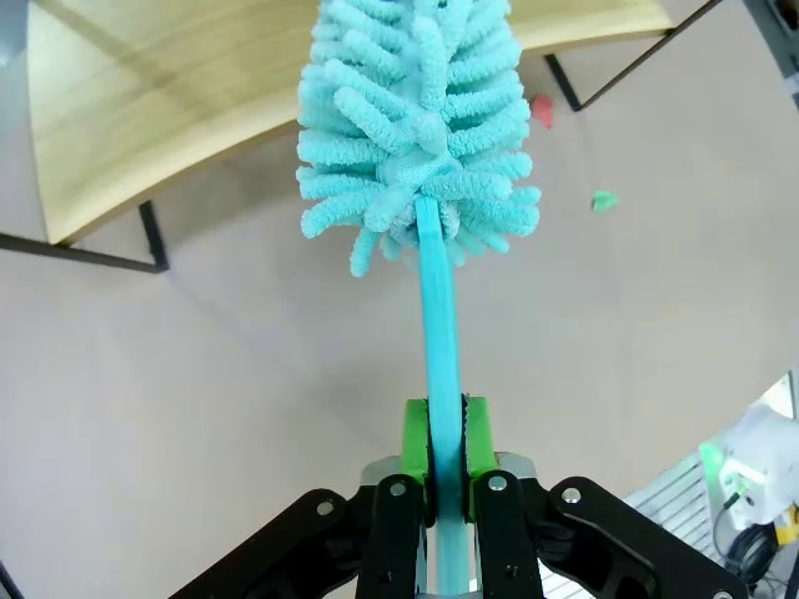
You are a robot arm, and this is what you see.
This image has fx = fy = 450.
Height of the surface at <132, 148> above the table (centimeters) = 0.0
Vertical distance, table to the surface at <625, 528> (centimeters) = 13.1
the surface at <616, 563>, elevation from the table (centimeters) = 13.2
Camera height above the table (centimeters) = 20.3
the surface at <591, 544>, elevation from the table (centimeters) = 12.6
